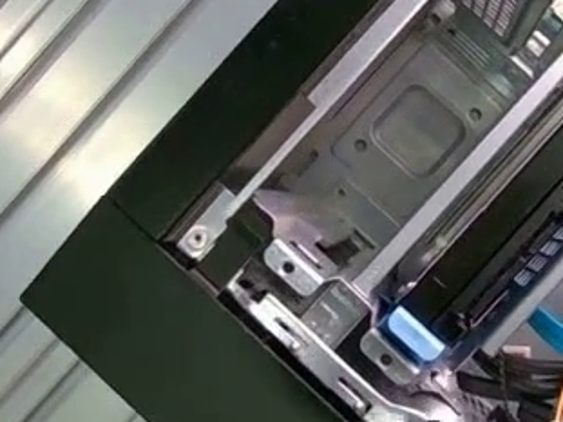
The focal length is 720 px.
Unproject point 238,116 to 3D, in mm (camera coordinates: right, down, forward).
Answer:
(-10, -24, 183)

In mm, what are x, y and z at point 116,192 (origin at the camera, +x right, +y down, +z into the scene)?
(-41, -5, 189)

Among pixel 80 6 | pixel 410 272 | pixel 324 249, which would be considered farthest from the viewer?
pixel 80 6

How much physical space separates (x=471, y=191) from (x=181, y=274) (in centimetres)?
8.1

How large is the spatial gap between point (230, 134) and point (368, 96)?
0.575 ft

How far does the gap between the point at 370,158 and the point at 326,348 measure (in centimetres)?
17.5

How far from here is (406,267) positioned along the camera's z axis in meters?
0.200

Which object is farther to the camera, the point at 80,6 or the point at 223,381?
the point at 80,6

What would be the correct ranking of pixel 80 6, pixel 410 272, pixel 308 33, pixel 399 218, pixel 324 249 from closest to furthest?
pixel 308 33 → pixel 410 272 → pixel 324 249 → pixel 399 218 → pixel 80 6

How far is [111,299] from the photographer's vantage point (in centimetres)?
19.1

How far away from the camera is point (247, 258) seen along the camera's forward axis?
0.188 meters

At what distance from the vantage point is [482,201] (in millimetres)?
194

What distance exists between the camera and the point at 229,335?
0.185 metres

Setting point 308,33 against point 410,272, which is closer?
point 308,33

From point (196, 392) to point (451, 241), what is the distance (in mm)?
77

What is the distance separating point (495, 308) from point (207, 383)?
0.079m

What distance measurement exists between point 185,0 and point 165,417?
0.791 ft

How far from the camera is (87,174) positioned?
15.04 inches

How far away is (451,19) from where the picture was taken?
33.6 cm

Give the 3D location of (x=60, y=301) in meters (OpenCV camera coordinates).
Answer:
(-0.055, 0.023, 0.193)

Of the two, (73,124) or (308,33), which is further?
(73,124)

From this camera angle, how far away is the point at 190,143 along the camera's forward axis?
18.5 cm

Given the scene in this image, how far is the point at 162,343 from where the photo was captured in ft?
0.617
